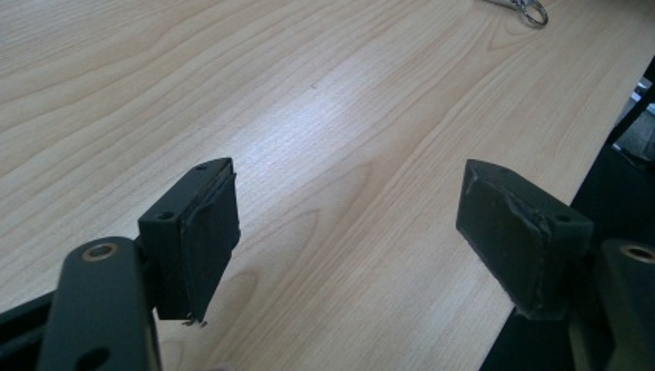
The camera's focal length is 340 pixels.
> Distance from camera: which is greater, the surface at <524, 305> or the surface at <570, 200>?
The surface at <570, 200>, by depth.
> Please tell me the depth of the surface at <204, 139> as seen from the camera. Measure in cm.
Its depth is about 16.0 centimeters.
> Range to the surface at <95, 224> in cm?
Roughly 13.4 centimeters.
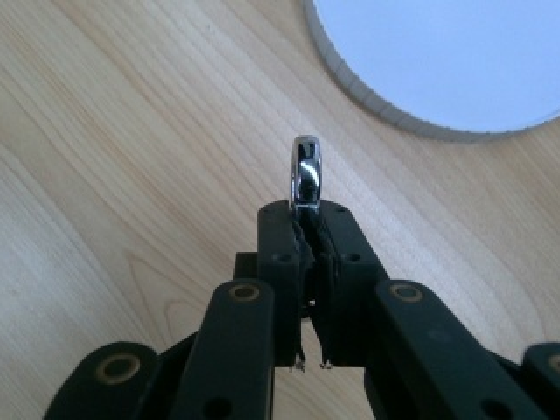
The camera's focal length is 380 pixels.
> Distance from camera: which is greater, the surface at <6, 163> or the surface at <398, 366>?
The surface at <6, 163>, by depth.
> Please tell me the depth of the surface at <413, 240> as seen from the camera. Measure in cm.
Its depth is about 19.2 centimeters.
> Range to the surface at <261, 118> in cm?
Roughly 19.1 centimeters.
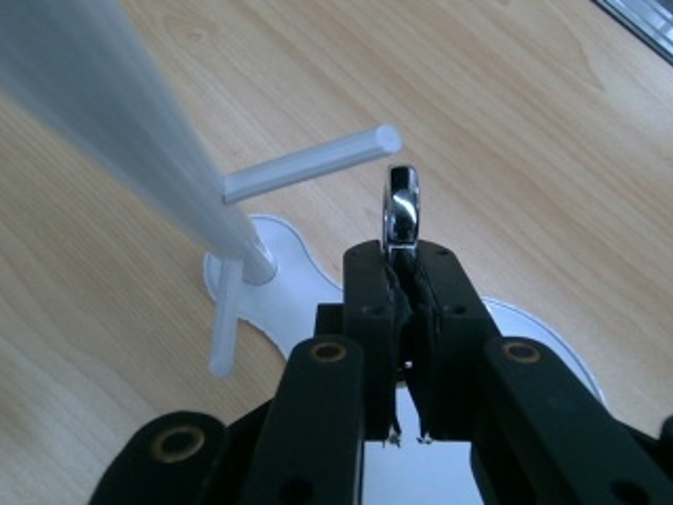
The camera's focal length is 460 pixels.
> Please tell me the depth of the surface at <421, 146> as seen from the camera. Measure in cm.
Its depth is about 28.0 centimeters.
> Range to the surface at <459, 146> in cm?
Roughly 28.0 centimeters.
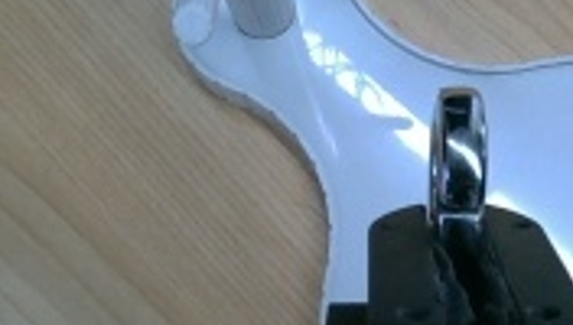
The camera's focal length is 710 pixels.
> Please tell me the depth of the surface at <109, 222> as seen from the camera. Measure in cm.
Its depth is about 24.0 centimeters.
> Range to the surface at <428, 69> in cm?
Roughly 22.5 centimeters.
